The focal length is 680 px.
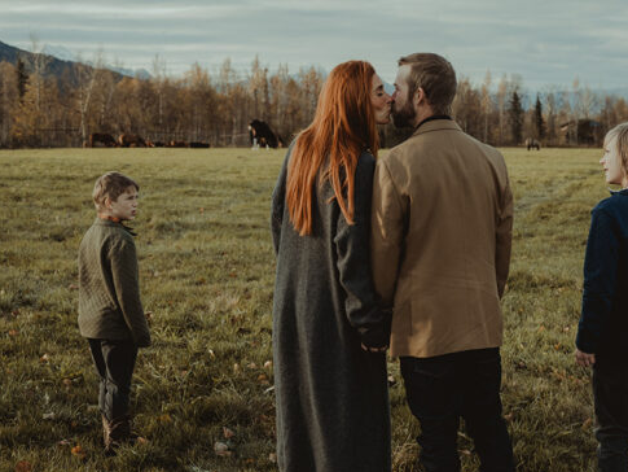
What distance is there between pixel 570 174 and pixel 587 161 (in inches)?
431

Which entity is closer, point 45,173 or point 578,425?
point 578,425

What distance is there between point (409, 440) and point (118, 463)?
7.67 feet

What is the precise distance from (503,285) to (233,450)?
9.88 ft

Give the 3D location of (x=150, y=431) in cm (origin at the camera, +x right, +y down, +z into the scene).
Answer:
(-139, 169, 624)

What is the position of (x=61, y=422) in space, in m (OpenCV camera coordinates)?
(-2.26, 1.68, 6.61)

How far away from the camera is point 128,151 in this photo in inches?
2049

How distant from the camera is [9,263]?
44.8ft

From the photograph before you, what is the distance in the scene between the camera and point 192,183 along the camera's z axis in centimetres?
2727

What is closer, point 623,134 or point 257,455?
point 623,134

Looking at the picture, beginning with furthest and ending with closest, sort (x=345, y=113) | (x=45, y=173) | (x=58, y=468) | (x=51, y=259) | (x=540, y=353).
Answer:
(x=45, y=173) > (x=51, y=259) > (x=540, y=353) > (x=58, y=468) > (x=345, y=113)

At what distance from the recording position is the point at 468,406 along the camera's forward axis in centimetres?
386

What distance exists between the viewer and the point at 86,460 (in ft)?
18.9

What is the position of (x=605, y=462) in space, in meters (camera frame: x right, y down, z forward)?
(1.82, 1.41, 4.13)

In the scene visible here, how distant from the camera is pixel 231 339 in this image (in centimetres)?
884

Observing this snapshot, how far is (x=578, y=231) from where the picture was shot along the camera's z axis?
55.6 feet

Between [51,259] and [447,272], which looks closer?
[447,272]

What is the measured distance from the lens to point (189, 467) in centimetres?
563

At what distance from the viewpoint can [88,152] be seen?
4986 cm

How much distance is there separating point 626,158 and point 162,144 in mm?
76190

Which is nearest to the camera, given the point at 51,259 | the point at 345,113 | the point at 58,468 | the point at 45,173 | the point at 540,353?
the point at 345,113

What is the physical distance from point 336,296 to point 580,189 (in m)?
23.8

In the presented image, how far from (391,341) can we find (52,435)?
3.86 metres
